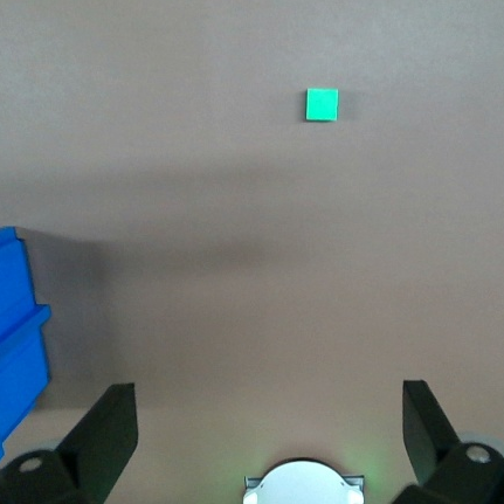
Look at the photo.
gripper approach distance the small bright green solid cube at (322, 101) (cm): 39
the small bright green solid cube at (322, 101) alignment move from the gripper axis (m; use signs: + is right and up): (0.04, 0.16)
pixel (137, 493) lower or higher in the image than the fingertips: lower
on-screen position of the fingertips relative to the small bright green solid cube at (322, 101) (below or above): below
